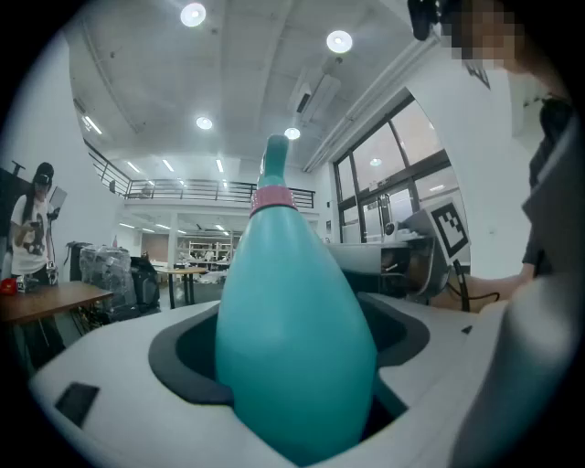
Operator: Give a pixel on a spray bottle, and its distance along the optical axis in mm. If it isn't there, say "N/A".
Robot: N/A
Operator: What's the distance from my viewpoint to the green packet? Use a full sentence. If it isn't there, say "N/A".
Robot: N/A
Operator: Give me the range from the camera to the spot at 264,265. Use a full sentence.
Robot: The estimated depth of the spot at 264,265 from the camera is 61 mm.
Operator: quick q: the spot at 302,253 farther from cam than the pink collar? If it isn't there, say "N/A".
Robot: No.
